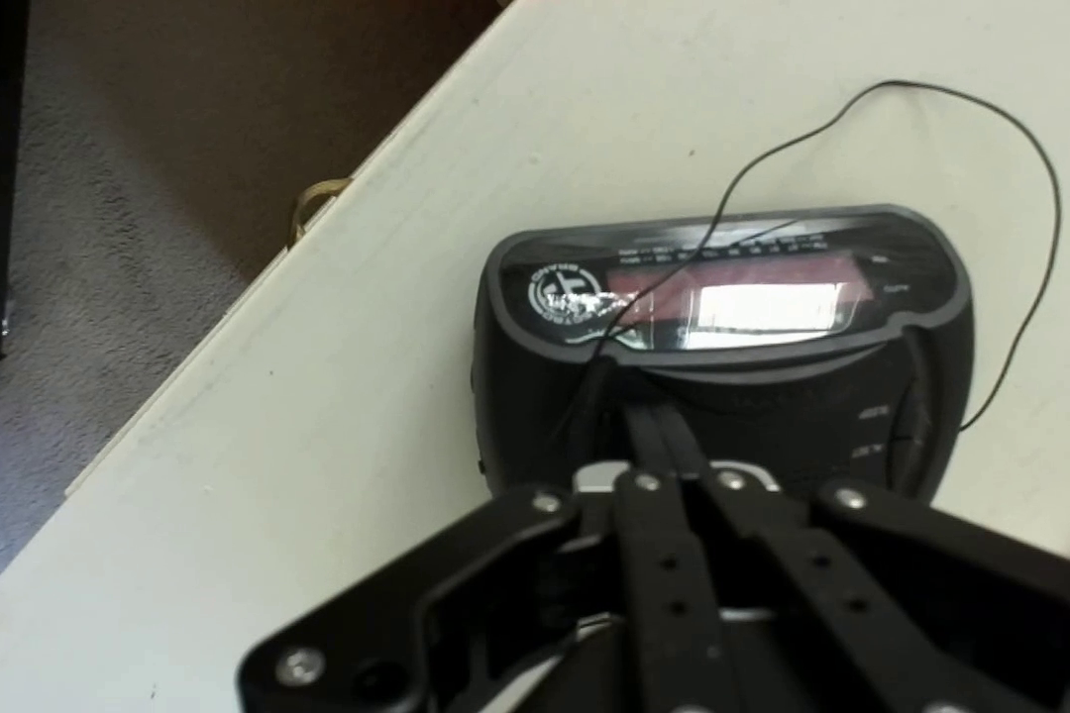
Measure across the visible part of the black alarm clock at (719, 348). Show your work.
Real size ≈ 13.5 cm
Edge pixels: (474, 344), (971, 354)
Apparent size = √((971 − 474)² + (354 − 344)²) = 497 px
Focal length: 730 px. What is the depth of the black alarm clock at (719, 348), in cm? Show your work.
Depth = focal length × real size ÷ apparent size = 730 × 13.5 ÷ 497 = 19.8 cm
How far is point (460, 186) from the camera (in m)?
0.199
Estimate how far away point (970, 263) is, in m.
0.235
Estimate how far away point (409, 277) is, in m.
0.204
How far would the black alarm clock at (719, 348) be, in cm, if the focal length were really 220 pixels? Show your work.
Depth = focal length × real size ÷ apparent size = 220 × 13.5 ÷ 497 = 6.0 cm
